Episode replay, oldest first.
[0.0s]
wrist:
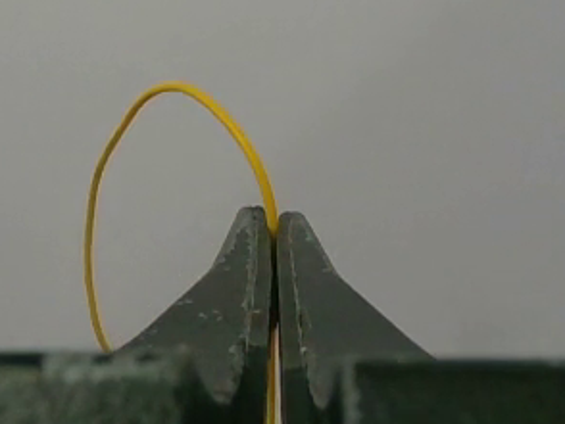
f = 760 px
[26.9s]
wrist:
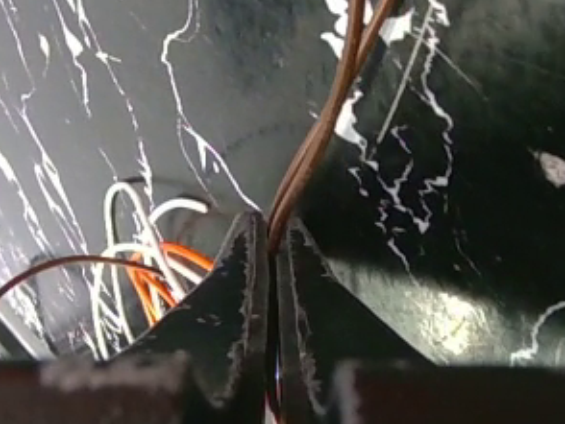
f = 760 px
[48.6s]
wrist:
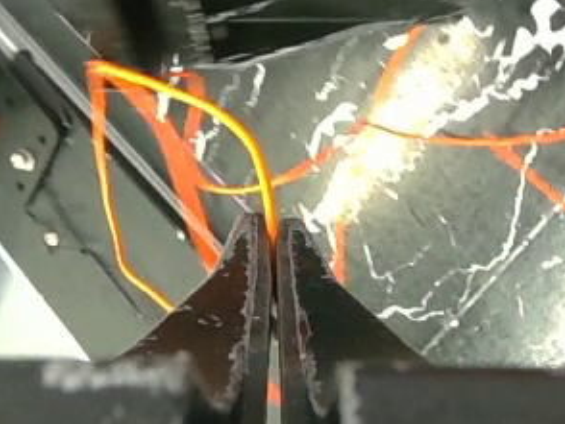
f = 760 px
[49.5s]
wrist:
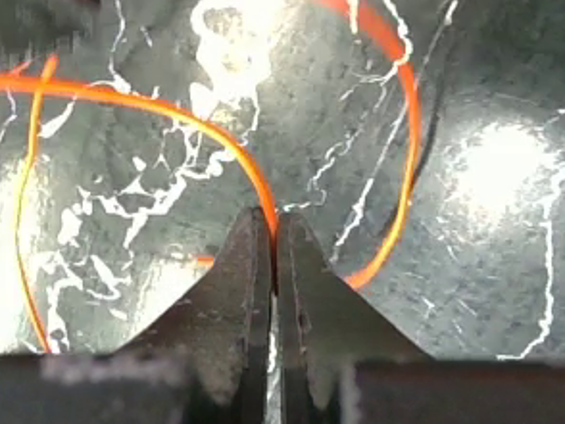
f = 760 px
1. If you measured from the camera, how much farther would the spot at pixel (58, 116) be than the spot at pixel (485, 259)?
approx. 3.4 centimetres
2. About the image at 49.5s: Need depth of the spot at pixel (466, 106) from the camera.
approx. 18.9 centimetres
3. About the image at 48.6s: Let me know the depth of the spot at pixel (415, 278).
approx. 35.7 centimetres
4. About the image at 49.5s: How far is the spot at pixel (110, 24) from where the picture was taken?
approx. 21.7 centimetres
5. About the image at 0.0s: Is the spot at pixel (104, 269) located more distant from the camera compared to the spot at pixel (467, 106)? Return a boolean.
true
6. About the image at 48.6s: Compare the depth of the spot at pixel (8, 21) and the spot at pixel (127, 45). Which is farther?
the spot at pixel (8, 21)
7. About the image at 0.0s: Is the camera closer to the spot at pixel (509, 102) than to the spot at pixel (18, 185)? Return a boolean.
true
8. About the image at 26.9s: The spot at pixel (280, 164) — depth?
approx. 14.3 centimetres
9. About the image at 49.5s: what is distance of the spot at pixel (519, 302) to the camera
approx. 20.8 centimetres
